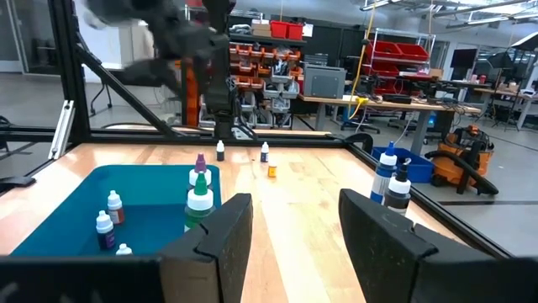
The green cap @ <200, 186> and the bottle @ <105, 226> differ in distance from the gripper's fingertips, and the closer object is the green cap.
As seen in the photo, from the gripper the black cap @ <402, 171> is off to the right.
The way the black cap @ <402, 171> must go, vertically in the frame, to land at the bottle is down.
